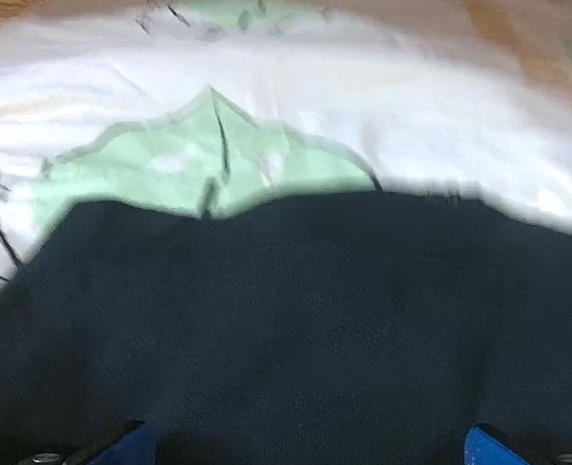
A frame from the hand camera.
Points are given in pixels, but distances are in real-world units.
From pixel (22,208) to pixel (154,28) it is 0.399 m.
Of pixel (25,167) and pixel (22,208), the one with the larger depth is pixel (25,167).
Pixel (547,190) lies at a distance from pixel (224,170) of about 0.231 m.
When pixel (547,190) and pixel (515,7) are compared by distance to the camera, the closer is pixel (547,190).
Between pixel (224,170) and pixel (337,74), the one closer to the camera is pixel (224,170).
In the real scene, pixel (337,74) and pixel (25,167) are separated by 0.273 m, point to point.
